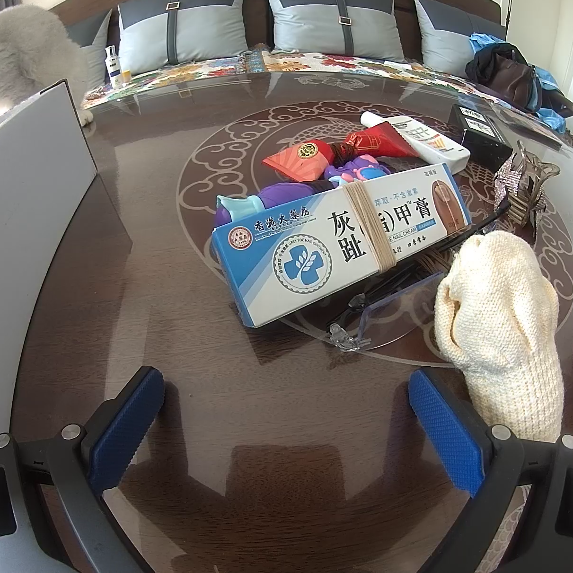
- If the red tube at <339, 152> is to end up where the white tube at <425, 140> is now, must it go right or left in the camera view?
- Right.
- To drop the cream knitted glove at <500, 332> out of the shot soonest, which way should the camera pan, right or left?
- Left.
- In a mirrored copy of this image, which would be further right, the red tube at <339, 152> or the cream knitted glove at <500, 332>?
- The red tube.
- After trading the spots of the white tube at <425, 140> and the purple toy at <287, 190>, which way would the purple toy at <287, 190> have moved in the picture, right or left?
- Right.
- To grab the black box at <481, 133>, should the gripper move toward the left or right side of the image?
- Right.
